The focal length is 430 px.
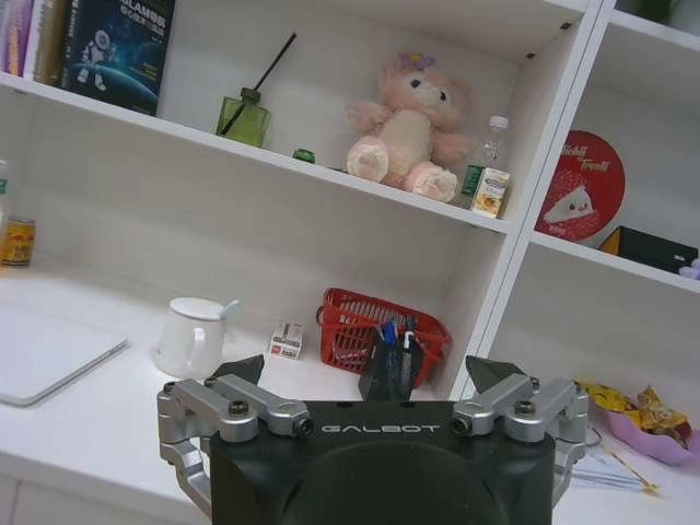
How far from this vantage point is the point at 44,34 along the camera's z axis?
69.0 cm

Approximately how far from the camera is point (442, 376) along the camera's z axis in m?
0.80

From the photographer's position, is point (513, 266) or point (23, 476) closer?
point (23, 476)

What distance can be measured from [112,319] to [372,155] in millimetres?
515

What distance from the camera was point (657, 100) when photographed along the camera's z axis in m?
0.84

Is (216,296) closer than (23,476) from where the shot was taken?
No

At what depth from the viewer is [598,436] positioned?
78.6 cm

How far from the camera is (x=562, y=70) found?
0.65 metres

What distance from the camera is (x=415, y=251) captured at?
3.042 feet

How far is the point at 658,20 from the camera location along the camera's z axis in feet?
2.52

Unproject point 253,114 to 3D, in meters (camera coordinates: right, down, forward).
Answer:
(-0.181, -0.303, 0.852)

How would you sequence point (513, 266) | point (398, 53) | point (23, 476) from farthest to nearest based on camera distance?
1. point (398, 53)
2. point (513, 266)
3. point (23, 476)

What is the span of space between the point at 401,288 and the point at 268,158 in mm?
458

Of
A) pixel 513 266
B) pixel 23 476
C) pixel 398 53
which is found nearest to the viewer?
pixel 23 476

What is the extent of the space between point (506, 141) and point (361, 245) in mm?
353

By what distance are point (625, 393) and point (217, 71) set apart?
3.739ft

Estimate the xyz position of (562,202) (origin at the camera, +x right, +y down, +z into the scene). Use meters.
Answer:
(0.426, -0.123, 0.831)

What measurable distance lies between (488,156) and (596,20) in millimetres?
244

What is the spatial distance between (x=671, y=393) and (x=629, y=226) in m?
0.40

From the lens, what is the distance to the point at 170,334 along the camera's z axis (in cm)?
59.3

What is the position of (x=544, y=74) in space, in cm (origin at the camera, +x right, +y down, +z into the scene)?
(33.9, -32.5, 72.2)

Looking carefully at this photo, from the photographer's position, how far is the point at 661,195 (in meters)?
0.91
